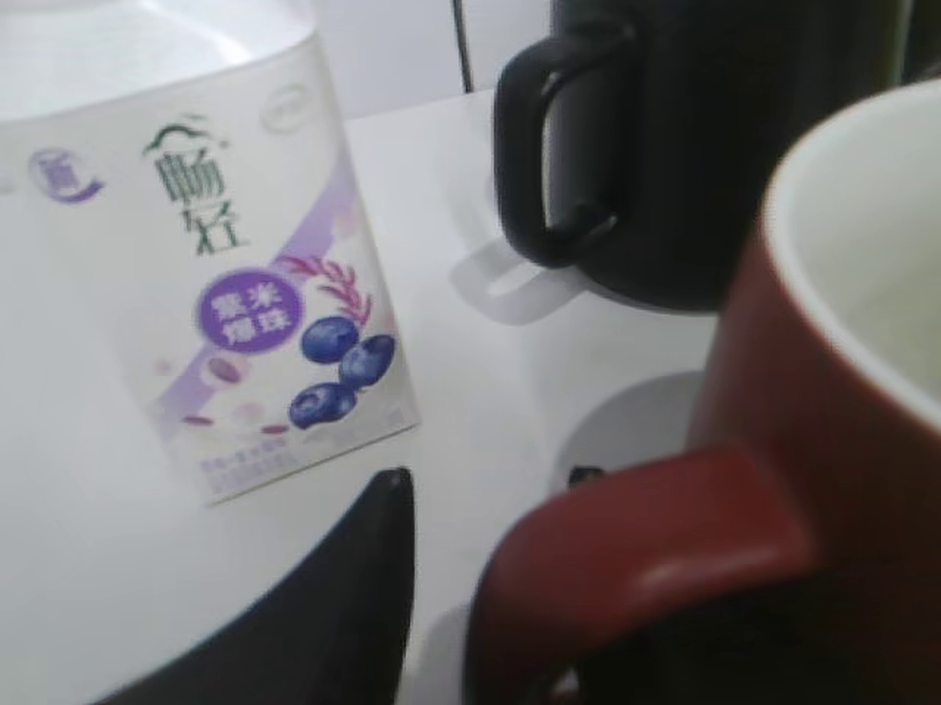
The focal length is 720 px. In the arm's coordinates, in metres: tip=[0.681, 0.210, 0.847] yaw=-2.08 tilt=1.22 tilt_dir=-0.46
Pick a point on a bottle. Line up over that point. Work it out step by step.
Bottle: at (178, 168)
Where the gripper would land: (501, 615)
Gap right in the image ≈ -0.045 m
Gap up in the image ≈ 0.039 m
Image right, in the arm's axes = (cos(yaw), sin(yaw)) = (cos(-2.08), sin(-2.08)) = (-0.487, -0.873)
Image up, in the arm's axes = (-sin(yaw), cos(yaw)) = (0.873, -0.487)
Move = gap right * image right + gap up * image up = -0.045 * (-0.487, -0.873) + 0.039 * (0.873, -0.487) = (0.056, 0.020) m
Target = tip + move = (0.681, 0.210) + (0.056, 0.020) = (0.737, 0.230) m
Length of the move = sqrt(0.056^2 + 0.020^2) = 0.059 m
Already lined up (within 0.02 m)? 0.059 >= 0.02, so no
